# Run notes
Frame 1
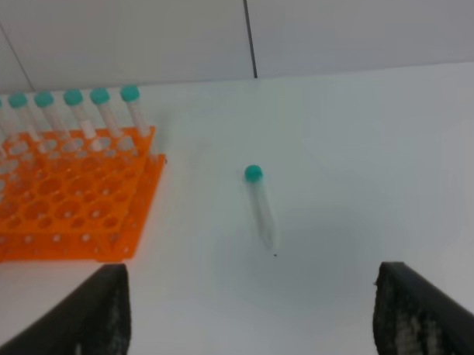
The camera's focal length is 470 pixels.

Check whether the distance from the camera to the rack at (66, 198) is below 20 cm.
No.
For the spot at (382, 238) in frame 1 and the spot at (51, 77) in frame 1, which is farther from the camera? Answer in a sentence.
From the camera's viewpoint, the farther of the spot at (382, 238) in frame 1 and the spot at (51, 77) in frame 1 is the spot at (51, 77) in frame 1.
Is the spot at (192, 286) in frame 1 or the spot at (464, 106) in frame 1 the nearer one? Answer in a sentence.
Looking at the spot at (192, 286) in frame 1 and the spot at (464, 106) in frame 1, the camera sits closer to the spot at (192, 286) in frame 1.
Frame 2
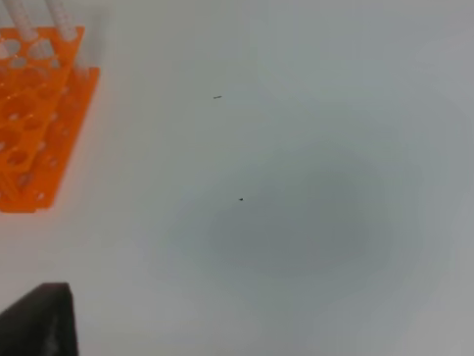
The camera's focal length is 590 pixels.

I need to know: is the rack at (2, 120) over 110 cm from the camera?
No.
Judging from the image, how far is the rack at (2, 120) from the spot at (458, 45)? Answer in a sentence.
Measured in 3D, the distance from the rack at (2, 120) to the spot at (458, 45) is 42.0 cm.
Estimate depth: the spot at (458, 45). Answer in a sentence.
The distance from the camera to the spot at (458, 45) is 57.9 cm.
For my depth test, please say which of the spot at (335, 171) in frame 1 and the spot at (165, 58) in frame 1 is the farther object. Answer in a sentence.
Between the spot at (165, 58) in frame 1 and the spot at (335, 171) in frame 1, the one that lies farther from the camera is the spot at (165, 58) in frame 1.
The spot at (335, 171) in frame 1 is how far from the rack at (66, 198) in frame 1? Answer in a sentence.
The rack at (66, 198) in frame 1 and the spot at (335, 171) in frame 1 sit about 31.1 cm from each other.
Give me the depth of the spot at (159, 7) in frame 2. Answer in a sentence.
The camera's distance to the spot at (159, 7) in frame 2 comes out to 64.7 cm.
